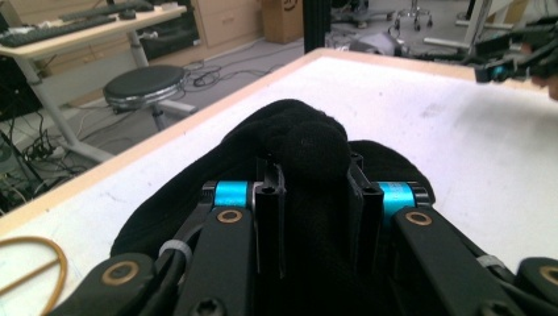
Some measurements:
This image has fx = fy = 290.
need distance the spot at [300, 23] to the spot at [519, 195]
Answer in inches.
It's about 119.7 inches.
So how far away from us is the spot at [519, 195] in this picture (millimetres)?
It's about 293 millimetres away.
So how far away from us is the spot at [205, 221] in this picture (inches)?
Estimated at 2.8 inches.
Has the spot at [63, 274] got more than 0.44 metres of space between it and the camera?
no
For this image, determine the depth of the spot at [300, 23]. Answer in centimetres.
Roughly 296.7 centimetres.
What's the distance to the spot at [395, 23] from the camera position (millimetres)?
The spot at [395, 23] sits about 2999 millimetres away.
